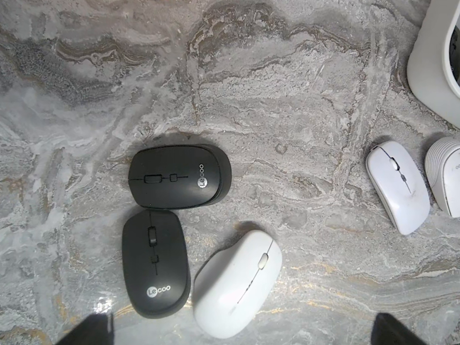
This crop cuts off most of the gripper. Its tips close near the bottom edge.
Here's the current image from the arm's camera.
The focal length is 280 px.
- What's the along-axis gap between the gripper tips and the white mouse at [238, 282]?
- Approximately 13.4 centimeters.
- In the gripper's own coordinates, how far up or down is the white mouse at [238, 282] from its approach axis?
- Down 12.1 centimeters.
